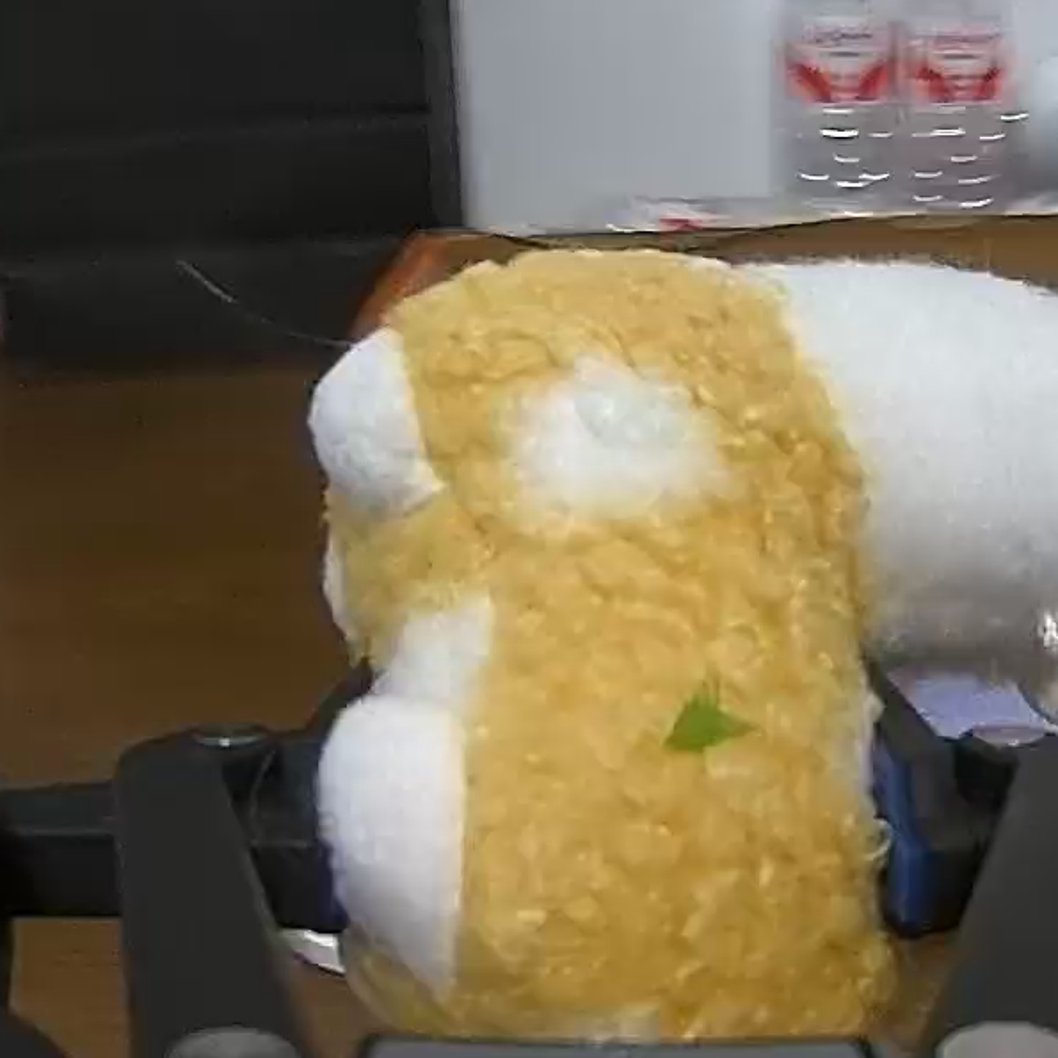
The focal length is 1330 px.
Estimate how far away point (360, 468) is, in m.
0.128
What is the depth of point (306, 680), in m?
0.409
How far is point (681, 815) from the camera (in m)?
0.100
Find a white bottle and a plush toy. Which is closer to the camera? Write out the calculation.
White bottle: at (833, 84), depth ≈ 70.6 cm
Plush toy: at (635, 502), depth ≈ 12.0 cm
Comparison: 12.0 < 70.6
Answer: plush toy
